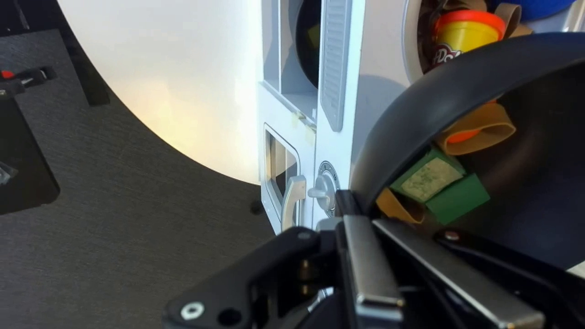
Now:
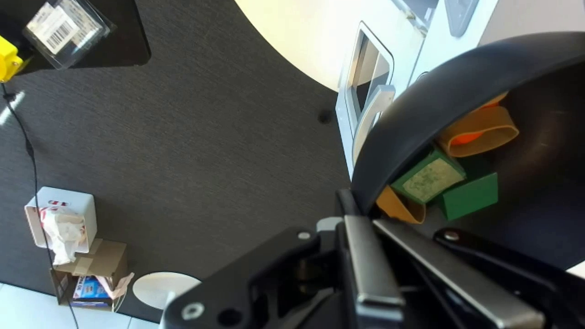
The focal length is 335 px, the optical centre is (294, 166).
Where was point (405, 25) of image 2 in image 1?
[298, 124]
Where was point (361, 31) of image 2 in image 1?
[266, 131]
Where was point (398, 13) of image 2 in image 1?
[291, 115]
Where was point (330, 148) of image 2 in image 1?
[269, 237]
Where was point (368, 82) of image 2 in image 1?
[283, 172]
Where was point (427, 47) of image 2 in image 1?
[319, 140]
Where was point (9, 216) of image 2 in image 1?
out of view
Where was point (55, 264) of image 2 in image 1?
out of view
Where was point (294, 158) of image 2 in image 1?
[235, 256]
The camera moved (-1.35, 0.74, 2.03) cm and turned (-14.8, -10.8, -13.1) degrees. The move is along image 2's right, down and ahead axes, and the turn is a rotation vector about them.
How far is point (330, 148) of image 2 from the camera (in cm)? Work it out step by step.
Same point in image 1: (269, 237)
Lens distortion: small
Corrected for the turn = (269, 237) rotated by (14.8, 10.8, 13.1) degrees = (327, 150)
Shift in x = 327 - 330 = -3 px, too small to triangulate
Estimated depth ≈ 178.7 cm
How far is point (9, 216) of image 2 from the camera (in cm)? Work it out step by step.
Same point in image 1: out of view, so can't triangulate
Estimated depth ≈ 216.2 cm
